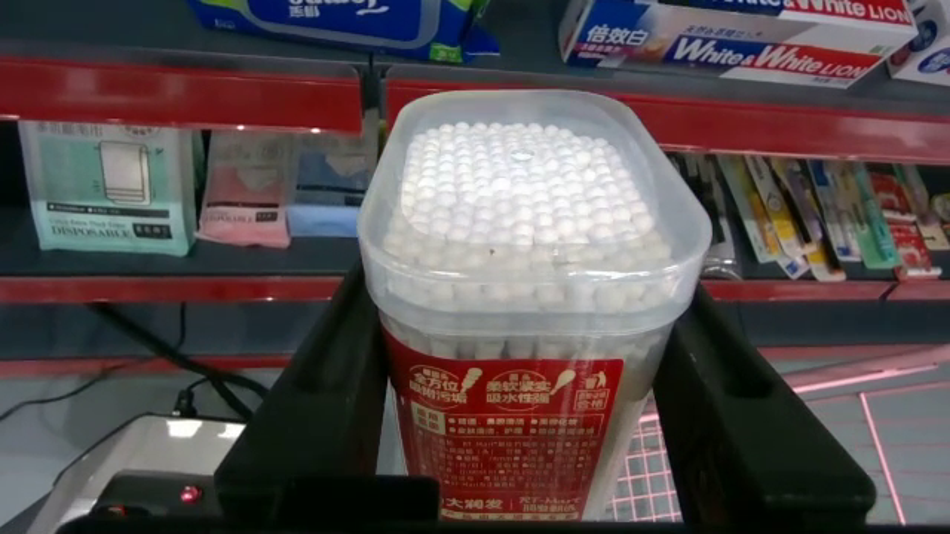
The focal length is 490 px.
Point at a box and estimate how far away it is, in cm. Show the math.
Location: (787, 42)
Edges: (560, 43), (903, 43)
Size in pixels = 903 − 560 = 343 px
Physical size ≈ 23.5 cm
Distance from the camera = focal length × physical size / size in pixels = 490 × 23.5 / 343 = 33.6 cm
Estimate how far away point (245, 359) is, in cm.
106.3
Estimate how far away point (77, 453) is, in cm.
102.6
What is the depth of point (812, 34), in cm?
31.8
